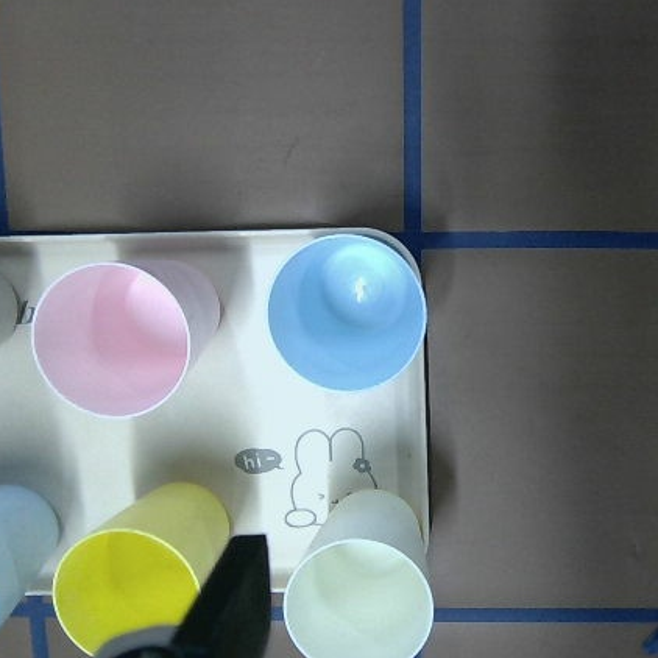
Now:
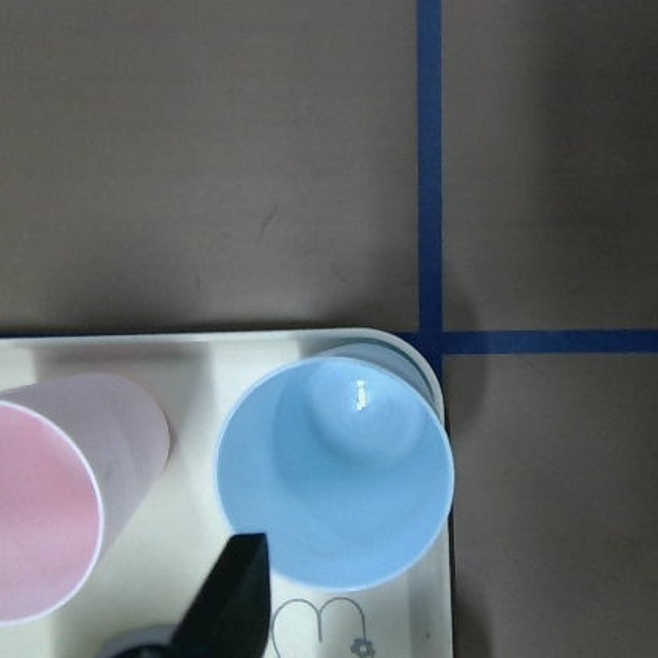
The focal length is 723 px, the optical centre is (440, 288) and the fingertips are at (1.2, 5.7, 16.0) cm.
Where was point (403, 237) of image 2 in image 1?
[392, 162]
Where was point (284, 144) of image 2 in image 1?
[303, 91]
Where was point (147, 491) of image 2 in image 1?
[206, 345]
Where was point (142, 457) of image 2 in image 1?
[206, 316]
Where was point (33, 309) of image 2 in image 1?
[116, 213]
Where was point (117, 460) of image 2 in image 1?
[193, 313]
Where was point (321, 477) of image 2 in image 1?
[334, 334]
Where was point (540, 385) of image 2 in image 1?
[492, 272]
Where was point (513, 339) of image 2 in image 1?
[473, 237]
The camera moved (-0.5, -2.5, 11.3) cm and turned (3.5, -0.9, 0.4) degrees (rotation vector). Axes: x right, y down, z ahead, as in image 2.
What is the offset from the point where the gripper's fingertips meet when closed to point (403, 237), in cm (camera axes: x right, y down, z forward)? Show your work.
In image 1: (392, 162)
Lens distortion: small
Corrected for the turn = (392, 162) rotated by (-3.5, 0.9, -0.4) degrees = (403, 207)
Shift in y = 207 - 237 = -30 px
Pixels from centre = 207 - 288 = -81 px
Depth = (focal length * move down - pixels from centre * move ahead) / shift = (723 * (-2.5) - (-81) * 11.3) / (-30) = (-1807.5 - (-915.3)) / (-30) = -892.2 / (-30) = 29.7 cm
Right of the camera = (x - centre x) * depth / focal length = (403 - 440) * 29.7 / 723 = -1.5 cm
Down from the camera = (y - centre y) * depth / focal length = (237 - 288) * 29.7 / 723 = -2.1 cm
From the fingertips = (right, down, depth) - fingertips = (-1.5, -2.1, 29.7) - (1.2, 5.7, 16.0) = (-2.7, -7.8, 13.7) cm
Between the fingers? no
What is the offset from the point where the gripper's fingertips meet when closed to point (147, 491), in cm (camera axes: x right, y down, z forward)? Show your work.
In image 1: (206, 345)
Lens distortion: small
Corrected for the turn = (206, 345) rotated by (-3.5, 0.9, -0.4) degrees = (218, 391)
Shift in y = 391 - 491 = -100 px
Pixels from centre = 391 - 288 = 103 px
Depth = (focal length * move down - pixels from centre * move ahead) / shift = (723 * (-2.5) - 103 * 11.3) / (-100) = (-1807.5 - 1163.9) / (-100) = -2971.4 / (-100) = 29.7 cm
Right of the camera = (x - centre x) * depth / focal length = (147 - 440) * 29.7 / 723 = -12.0 cm
Down from the camera = (y - centre y) * depth / focal length = (491 - 288) * 29.7 / 723 = 8.3 cm
From the fingertips = (right, down, depth) - fingertips = (-12.0, 8.3, 29.7) - (1.2, 5.7, 16.0) = (-13.2, 2.6, 13.7) cm
Between the fingers? no
